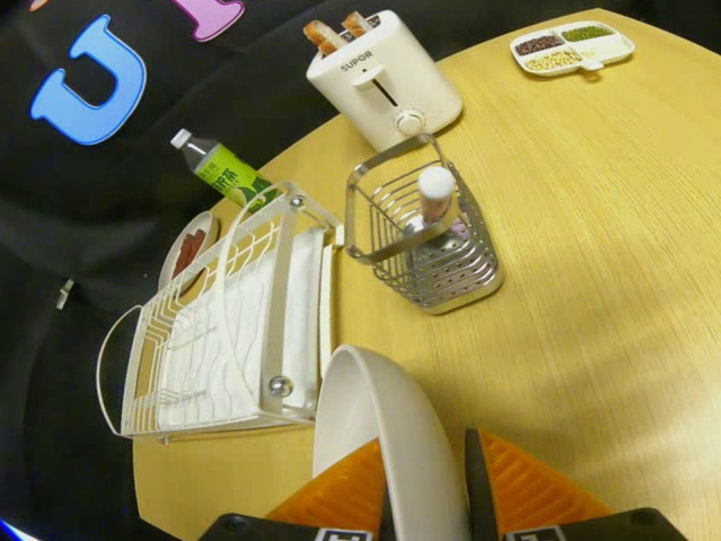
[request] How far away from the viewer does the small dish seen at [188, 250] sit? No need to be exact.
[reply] 27 inches
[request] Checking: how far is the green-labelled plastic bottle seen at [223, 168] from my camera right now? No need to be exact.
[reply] 19 inches
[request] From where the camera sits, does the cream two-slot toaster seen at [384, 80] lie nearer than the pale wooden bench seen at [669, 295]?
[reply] no
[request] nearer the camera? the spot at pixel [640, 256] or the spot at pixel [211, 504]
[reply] the spot at pixel [640, 256]
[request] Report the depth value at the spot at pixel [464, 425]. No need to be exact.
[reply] 8 inches
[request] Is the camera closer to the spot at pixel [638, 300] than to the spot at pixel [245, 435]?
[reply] yes
